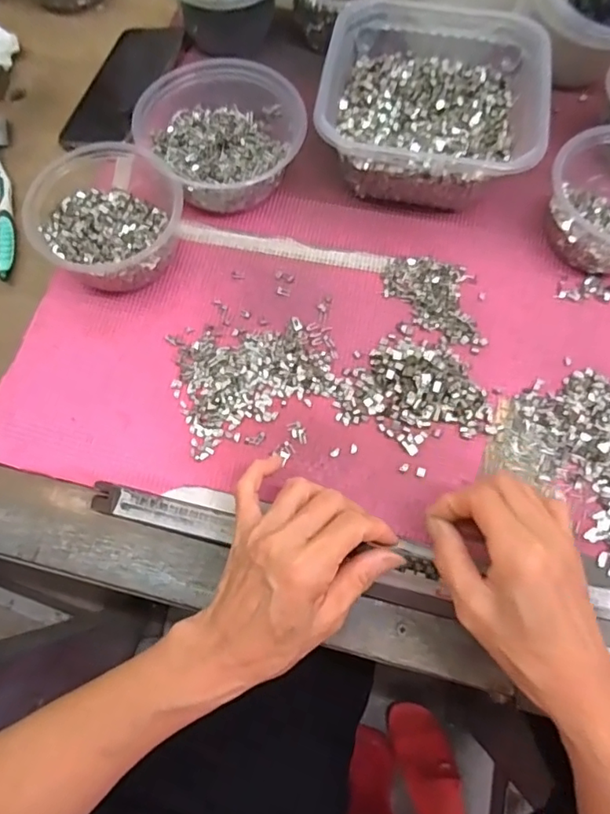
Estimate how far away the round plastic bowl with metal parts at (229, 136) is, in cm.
46.0
